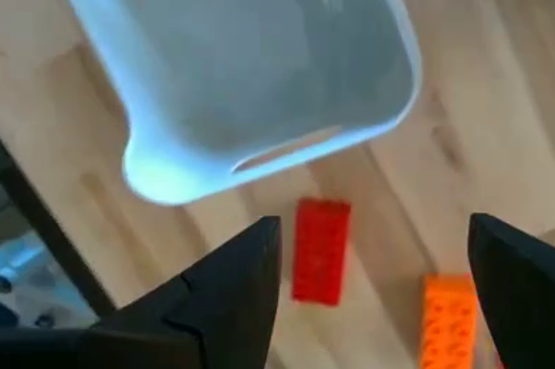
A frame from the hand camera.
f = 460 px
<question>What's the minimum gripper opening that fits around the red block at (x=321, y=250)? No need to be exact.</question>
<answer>approximately 3 cm</answer>
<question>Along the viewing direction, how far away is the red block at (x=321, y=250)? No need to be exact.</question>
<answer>approximately 28 cm</answer>
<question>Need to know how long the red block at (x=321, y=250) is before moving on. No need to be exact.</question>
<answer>approximately 7 cm</answer>
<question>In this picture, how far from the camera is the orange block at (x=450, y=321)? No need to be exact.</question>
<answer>approximately 28 cm</answer>
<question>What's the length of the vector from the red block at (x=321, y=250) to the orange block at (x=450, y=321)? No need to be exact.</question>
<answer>approximately 9 cm</answer>
